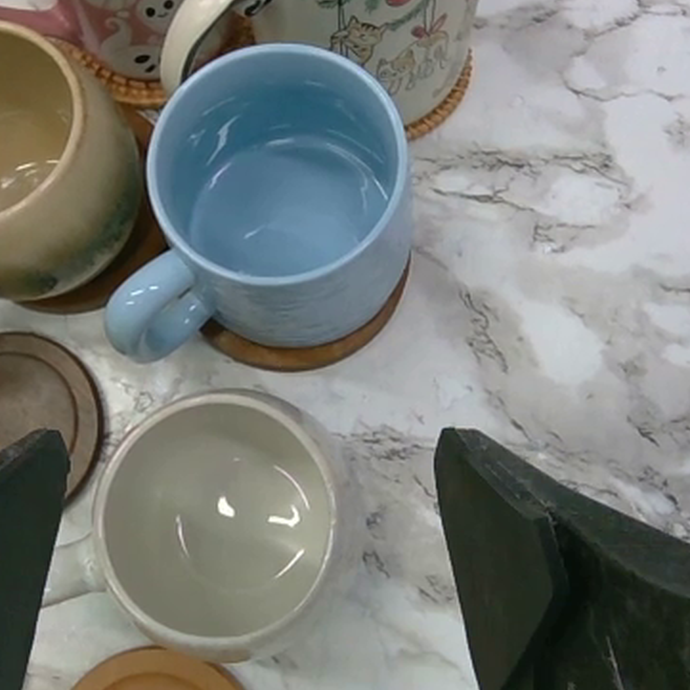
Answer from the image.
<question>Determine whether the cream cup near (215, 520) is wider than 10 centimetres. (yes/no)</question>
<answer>no</answer>
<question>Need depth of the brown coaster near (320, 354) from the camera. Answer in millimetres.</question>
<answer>332 millimetres</answer>
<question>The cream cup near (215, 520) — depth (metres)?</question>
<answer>0.314 metres</answer>
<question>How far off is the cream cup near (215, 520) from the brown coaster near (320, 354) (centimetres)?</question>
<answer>8.4 centimetres</answer>
